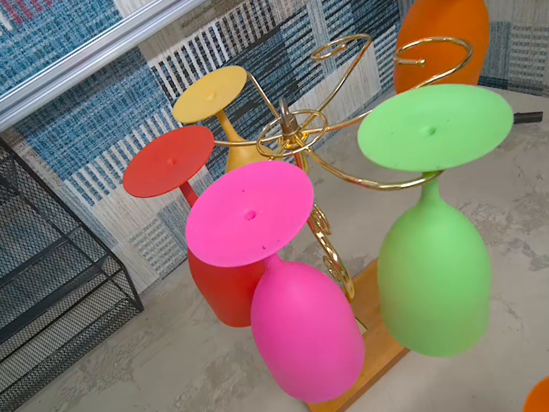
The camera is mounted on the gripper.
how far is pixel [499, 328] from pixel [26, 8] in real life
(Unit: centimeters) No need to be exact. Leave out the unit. 71
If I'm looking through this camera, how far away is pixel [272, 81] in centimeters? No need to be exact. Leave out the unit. 75
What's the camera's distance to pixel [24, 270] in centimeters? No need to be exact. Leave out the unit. 56
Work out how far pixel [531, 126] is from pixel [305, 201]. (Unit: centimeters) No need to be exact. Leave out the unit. 64
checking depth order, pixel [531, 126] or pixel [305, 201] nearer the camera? pixel [305, 201]
